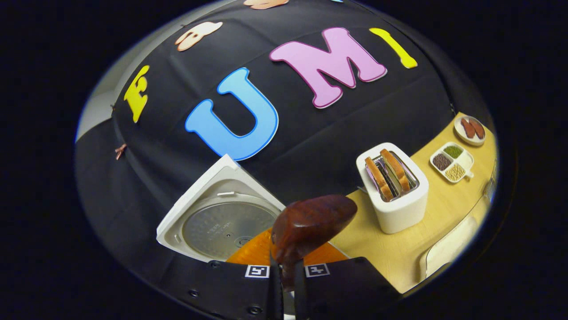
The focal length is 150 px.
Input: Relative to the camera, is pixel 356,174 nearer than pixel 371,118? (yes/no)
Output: no
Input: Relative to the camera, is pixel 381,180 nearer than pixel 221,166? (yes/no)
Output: no
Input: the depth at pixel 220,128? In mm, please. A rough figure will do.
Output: 445
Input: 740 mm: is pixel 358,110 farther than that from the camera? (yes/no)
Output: no
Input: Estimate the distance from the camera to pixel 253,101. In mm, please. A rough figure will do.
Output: 410
